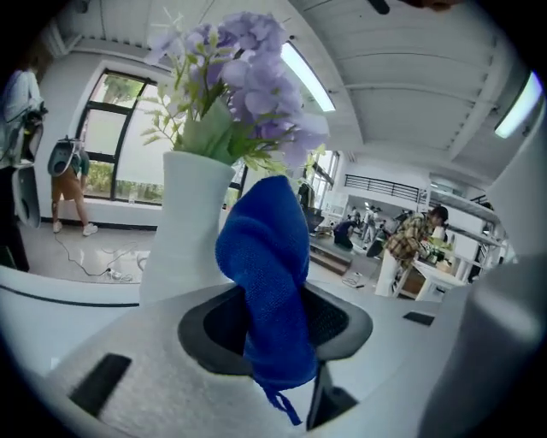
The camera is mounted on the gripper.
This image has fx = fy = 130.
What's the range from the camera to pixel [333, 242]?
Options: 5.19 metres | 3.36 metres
3.36 metres
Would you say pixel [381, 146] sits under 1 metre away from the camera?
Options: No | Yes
No
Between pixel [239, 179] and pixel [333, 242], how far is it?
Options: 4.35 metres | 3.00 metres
3.00 metres
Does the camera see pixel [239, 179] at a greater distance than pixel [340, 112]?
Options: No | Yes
Yes
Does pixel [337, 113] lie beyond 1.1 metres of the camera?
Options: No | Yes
Yes
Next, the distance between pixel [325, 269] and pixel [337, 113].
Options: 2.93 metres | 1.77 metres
2.93 metres
